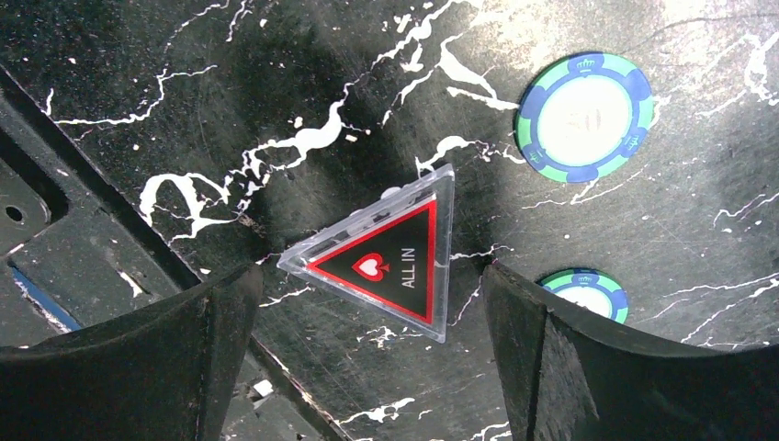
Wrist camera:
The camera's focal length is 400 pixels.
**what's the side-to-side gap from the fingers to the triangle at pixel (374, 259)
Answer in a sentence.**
Compared with the fingertips, the triangle at pixel (374, 259) sits off to the side by 0.2 cm right.

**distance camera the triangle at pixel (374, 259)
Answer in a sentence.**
Measured from the camera, the triangle at pixel (374, 259) is 14.3 cm away.

